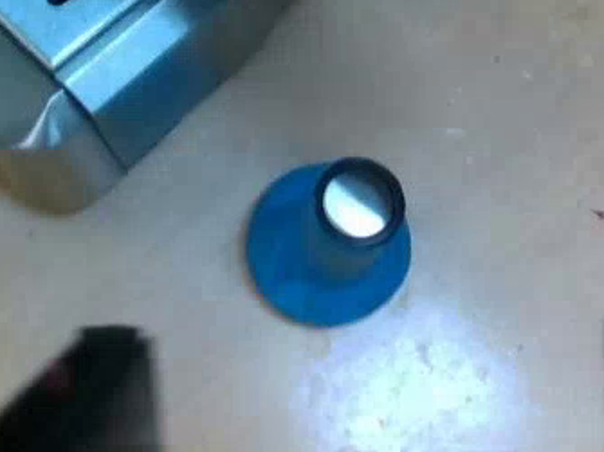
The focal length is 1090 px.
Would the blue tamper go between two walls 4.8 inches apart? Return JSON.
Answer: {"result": true}
